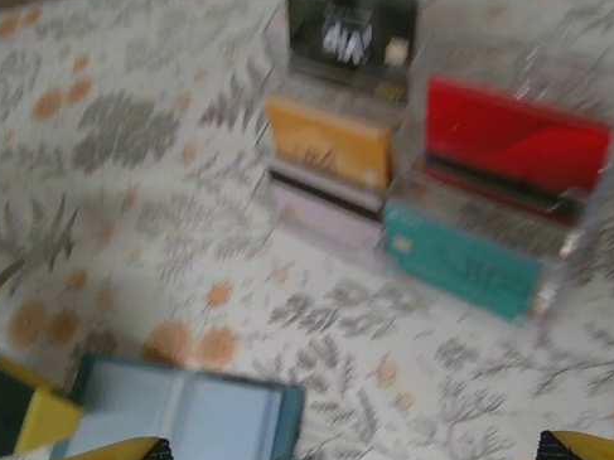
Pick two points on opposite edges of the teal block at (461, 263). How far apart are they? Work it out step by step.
True size ≈ 8.8 cm
Endpoints: (384, 231), (535, 294)
Size in pixels = sqrt((535 - 384)^2 + (294 - 231)^2) = 164 px
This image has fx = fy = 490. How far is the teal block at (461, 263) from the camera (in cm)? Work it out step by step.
Distance from the camera = focal length * true size / size in pixels = 490 * 8.8 / 164 = 26.3 cm
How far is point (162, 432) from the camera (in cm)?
31.1
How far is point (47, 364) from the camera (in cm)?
37.7
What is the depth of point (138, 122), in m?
0.440
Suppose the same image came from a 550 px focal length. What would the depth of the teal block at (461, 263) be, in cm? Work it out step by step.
Distance from the camera = focal length * true size / size in pixels = 550 * 8.8 / 164 = 29.5 cm
